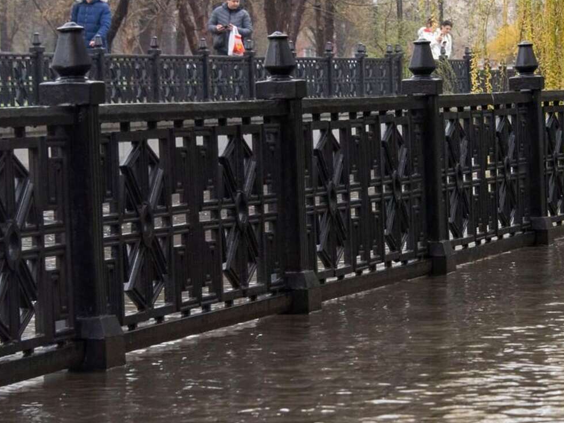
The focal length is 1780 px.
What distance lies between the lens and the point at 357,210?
12058 millimetres

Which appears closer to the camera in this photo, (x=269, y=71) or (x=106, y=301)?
(x=106, y=301)

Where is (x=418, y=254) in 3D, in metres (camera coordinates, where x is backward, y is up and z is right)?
(-13.06, -0.31, 1.00)

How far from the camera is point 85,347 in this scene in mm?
8990

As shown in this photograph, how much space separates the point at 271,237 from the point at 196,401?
3.01m

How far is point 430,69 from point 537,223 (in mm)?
2741

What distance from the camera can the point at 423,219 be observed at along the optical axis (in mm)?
13158

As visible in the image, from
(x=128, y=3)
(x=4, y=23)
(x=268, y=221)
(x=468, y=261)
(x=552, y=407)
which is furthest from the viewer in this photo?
(x=4, y=23)

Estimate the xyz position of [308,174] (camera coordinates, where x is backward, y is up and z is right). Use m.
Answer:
(-11.28, 0.23, 0.17)

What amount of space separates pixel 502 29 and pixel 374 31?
47096mm

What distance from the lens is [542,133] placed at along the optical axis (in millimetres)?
15184

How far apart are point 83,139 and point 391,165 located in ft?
12.8

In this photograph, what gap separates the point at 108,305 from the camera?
30.0 feet

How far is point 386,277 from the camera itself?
40.9 ft

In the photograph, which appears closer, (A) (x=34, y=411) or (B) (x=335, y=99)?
(A) (x=34, y=411)

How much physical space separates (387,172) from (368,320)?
77.1 inches

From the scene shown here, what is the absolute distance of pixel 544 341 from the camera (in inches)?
375

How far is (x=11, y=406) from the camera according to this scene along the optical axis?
8.06m

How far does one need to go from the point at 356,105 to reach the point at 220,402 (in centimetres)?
432

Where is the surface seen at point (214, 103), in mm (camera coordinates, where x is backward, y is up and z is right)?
(-10224, 618, -389)

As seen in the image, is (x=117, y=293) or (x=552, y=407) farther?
(x=117, y=293)

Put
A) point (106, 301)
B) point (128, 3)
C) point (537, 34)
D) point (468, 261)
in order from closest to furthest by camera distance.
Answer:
point (106, 301), point (468, 261), point (537, 34), point (128, 3)

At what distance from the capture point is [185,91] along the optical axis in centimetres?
3869
